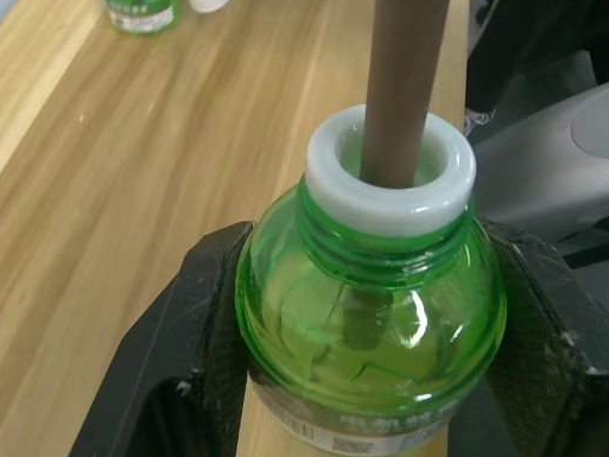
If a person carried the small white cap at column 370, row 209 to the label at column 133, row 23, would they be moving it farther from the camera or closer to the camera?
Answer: farther
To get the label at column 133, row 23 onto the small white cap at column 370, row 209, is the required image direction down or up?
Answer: down
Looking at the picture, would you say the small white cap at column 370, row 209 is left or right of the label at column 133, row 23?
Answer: right
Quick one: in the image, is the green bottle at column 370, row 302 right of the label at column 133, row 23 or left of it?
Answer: right
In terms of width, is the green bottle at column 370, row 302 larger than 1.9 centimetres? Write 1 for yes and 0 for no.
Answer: 1
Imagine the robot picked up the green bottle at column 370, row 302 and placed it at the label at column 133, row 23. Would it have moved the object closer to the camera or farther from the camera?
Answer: farther
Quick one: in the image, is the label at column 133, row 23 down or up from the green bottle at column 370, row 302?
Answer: up
